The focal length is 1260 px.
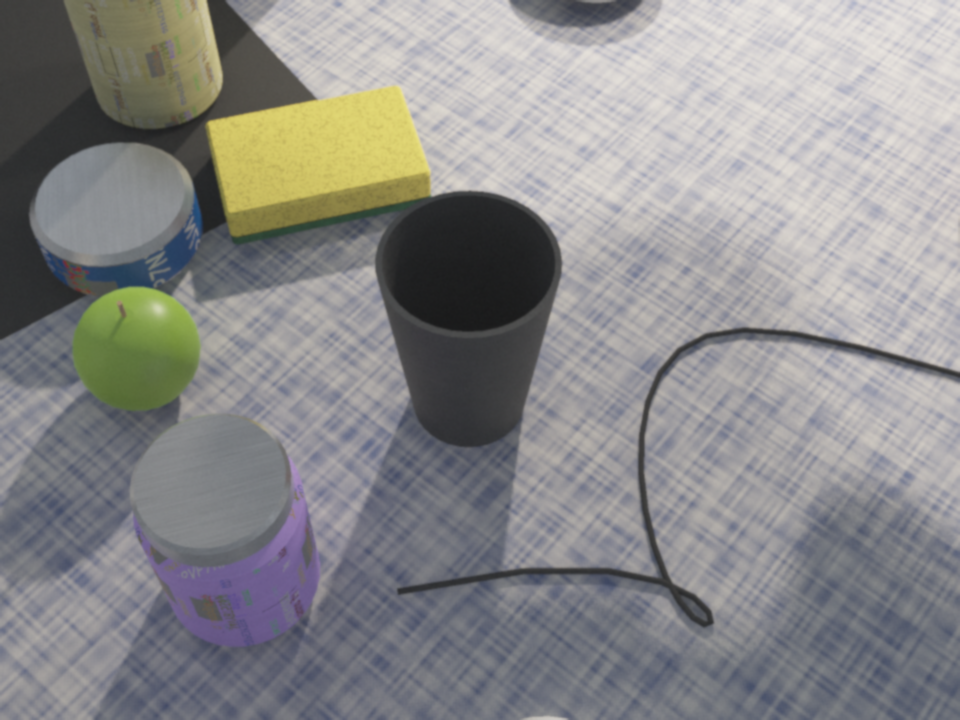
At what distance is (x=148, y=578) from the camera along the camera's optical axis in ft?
1.89

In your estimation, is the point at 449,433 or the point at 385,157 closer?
the point at 449,433

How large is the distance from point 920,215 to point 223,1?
443mm

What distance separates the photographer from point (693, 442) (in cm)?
61.8

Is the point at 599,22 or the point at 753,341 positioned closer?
the point at 753,341

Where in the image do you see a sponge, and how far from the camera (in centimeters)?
[318,164], 68.3 centimeters

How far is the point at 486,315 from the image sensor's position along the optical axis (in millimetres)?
618

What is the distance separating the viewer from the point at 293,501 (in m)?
0.51

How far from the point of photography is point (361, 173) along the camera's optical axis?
68.0 centimetres

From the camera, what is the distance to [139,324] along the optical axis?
23.16 inches

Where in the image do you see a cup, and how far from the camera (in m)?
(468, 288), 0.606 m

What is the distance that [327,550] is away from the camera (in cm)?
58.4

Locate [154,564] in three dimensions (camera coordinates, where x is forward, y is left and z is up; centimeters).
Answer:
(50.2, 13.0, -8.2)

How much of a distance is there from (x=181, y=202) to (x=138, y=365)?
0.360 ft

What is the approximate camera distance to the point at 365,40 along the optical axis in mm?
776

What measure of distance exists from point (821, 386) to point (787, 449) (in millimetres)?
43

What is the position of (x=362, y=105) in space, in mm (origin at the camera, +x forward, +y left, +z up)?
(708, 66, 143)

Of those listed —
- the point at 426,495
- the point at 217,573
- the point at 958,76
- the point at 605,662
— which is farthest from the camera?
the point at 958,76

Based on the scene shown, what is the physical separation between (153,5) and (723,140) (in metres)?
0.33
